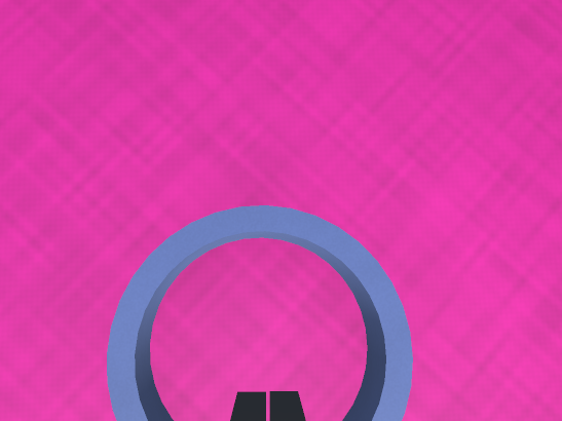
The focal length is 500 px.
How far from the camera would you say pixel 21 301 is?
17.0 centimetres

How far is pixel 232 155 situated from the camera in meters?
0.18

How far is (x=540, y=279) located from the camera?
0.18 m

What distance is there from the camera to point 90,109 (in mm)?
181

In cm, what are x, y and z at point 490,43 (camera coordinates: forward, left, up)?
(19.6, -8.2, 6.6)

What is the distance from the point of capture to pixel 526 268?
7.25 inches

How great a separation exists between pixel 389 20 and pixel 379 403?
0.14m

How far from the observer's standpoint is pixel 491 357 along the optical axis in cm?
17.9

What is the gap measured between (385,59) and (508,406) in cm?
13.4

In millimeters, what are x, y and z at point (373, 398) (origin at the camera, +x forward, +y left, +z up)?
(157, -29, -59)

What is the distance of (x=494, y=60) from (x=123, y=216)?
15.4cm

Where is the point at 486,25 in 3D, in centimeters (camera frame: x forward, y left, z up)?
(19.7, -8.1, 7.3)

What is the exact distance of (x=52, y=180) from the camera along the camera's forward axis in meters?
0.18

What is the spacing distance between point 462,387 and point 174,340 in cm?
10.3

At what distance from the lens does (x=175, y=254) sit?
152mm

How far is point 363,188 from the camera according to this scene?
184 millimetres
